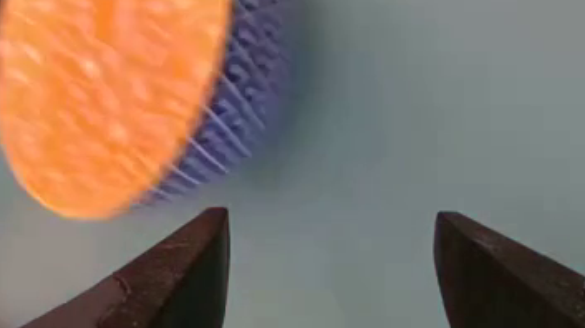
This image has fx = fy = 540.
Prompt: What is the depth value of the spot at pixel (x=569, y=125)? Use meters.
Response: Around 0.139 meters.

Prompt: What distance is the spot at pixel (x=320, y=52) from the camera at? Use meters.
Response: About 0.187 meters from the camera.

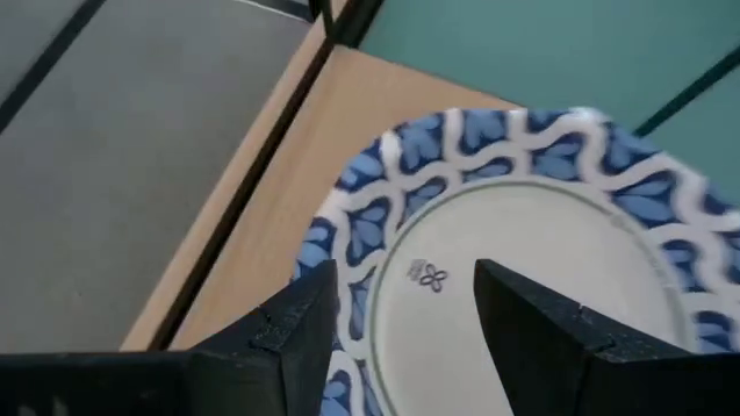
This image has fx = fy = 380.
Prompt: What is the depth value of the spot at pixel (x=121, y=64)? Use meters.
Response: Around 1.344 meters.

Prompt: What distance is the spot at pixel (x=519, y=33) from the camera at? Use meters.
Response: About 0.318 meters from the camera.

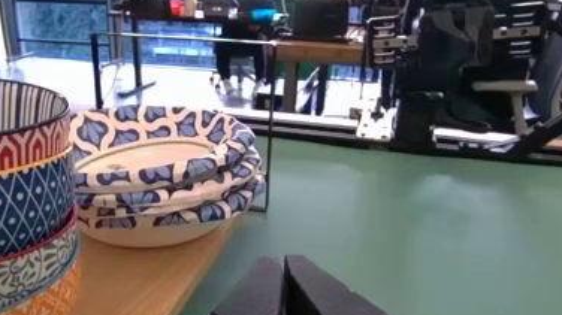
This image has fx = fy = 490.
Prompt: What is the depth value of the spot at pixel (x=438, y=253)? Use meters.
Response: Around 0.469 meters.

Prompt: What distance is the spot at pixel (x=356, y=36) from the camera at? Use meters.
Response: About 2.450 meters from the camera.

